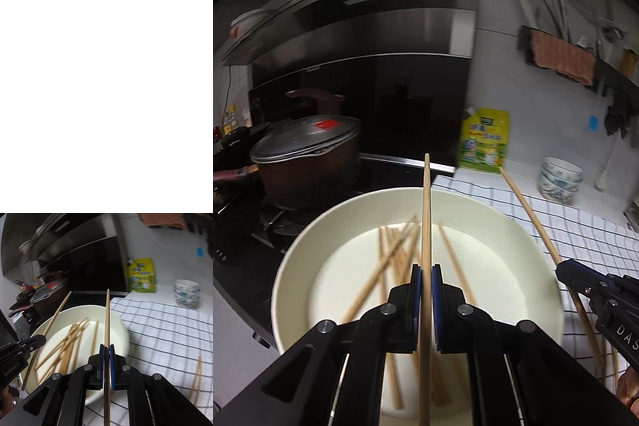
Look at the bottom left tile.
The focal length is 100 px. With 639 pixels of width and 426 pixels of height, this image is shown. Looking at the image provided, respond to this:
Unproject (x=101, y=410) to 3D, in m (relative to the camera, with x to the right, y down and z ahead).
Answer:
(-0.009, 0.177, 0.136)

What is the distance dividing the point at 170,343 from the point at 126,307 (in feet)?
0.69

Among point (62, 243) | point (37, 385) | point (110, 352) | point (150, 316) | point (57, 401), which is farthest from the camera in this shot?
point (62, 243)

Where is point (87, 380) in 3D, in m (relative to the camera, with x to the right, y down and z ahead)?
(-0.014, 0.045, 0.063)

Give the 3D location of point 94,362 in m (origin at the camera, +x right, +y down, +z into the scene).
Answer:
(-0.011, 0.039, 0.085)

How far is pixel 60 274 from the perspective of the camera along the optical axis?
0.37 metres

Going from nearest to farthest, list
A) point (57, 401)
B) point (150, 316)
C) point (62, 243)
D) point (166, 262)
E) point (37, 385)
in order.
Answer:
point (57, 401)
point (37, 385)
point (150, 316)
point (166, 262)
point (62, 243)

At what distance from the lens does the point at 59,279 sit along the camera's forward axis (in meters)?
0.38

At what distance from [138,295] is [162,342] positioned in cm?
28.5

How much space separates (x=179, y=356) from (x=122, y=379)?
211mm

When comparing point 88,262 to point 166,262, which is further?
point 88,262

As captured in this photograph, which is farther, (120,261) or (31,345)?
(120,261)

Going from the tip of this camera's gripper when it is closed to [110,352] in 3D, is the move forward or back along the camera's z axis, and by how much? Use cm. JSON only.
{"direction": "back", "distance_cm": 2.3}

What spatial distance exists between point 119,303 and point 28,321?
0.65 metres

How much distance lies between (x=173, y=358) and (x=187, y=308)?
205mm

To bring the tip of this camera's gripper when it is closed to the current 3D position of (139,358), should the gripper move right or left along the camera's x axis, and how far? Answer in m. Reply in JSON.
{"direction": "right", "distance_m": 0.079}

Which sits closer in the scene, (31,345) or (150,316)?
(31,345)

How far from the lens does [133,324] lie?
31.1cm

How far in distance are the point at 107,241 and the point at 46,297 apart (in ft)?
1.13

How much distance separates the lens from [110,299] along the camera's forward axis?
48.6 centimetres

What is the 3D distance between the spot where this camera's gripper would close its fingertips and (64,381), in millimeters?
73

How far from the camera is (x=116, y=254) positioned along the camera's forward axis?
37.6 cm

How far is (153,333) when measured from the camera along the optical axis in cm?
26.5

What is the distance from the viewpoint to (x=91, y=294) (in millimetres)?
595

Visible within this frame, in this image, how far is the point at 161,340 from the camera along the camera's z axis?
0.24 meters

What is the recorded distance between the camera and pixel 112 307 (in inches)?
15.49

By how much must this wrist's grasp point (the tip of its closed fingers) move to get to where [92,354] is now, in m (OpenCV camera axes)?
(-0.034, 0.041, 0.102)
